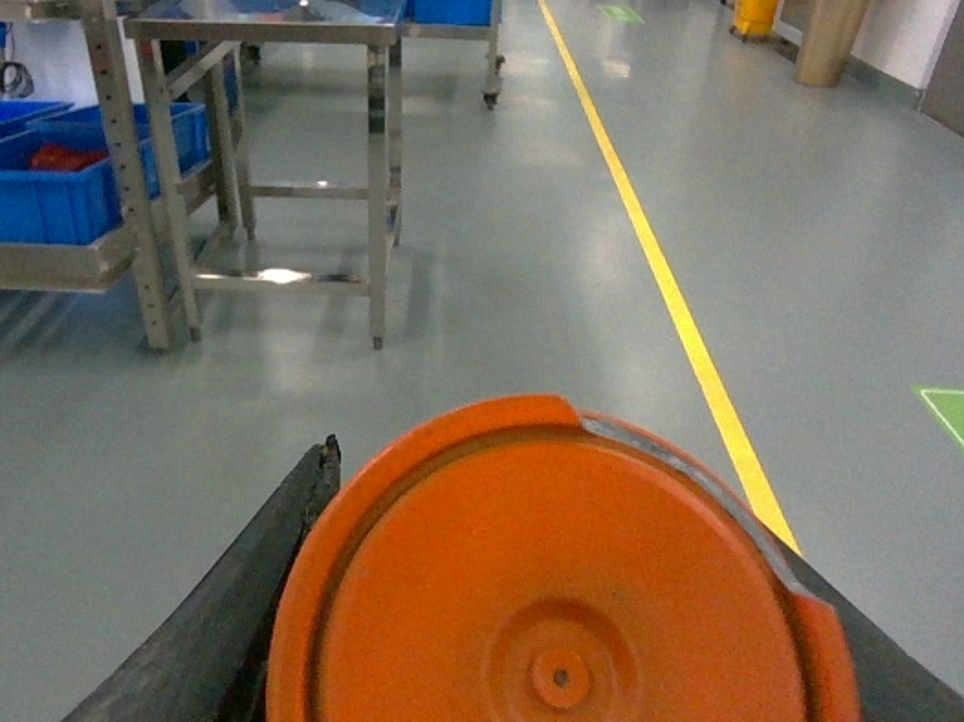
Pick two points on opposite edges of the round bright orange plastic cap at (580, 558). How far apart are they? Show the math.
Real span ≈ 4.4 cm
Edge pixels: (299, 558), (781, 558)
Span in pixels = 781 − 299 = 482 px
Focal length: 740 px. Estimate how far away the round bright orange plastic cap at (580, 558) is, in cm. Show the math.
Distance from the camera = focal length × real span / span in pixels = 740 × 4.4 / 482 = 6.8 cm
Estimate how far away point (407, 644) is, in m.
0.07
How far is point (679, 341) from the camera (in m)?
1.94
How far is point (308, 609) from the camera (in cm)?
7.1
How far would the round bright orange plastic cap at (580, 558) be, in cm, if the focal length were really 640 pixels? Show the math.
Distance from the camera = focal length × real span / span in pixels = 640 × 4.4 / 482 = 5.8 cm
